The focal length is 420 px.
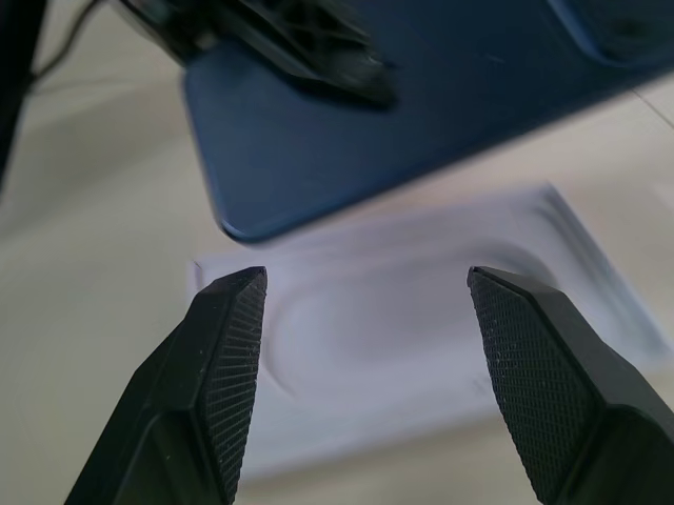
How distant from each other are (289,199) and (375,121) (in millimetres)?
33

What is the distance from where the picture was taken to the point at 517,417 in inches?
3.01

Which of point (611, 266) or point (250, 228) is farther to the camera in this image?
point (611, 266)

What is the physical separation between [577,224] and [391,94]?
0.147m

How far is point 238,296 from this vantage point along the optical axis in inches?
3.04

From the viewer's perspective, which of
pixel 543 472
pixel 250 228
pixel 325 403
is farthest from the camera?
pixel 325 403

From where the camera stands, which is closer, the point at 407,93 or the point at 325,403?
the point at 407,93

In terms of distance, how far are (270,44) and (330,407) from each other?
13.1 centimetres

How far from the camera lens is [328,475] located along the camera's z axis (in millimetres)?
149

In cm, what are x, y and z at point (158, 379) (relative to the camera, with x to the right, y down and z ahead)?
(-2.6, 1.9, 6.2)

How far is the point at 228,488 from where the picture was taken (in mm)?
68

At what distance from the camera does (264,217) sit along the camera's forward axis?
0.116 metres

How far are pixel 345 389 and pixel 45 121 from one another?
0.915ft

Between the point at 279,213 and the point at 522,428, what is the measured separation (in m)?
0.077

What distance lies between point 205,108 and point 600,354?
120 millimetres

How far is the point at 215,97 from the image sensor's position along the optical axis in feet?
0.425

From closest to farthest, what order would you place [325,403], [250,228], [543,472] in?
[543,472] < [250,228] < [325,403]

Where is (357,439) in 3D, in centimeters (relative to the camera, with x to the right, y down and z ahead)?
(1.0, 7.0, 15.4)

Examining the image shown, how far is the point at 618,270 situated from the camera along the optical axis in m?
0.193

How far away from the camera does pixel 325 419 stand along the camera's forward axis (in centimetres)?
16.1

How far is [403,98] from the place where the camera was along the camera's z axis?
0.118 meters

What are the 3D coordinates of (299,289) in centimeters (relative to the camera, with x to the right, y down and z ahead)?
(-1.5, 1.7, 19.4)

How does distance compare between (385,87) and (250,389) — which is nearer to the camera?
(250,389)
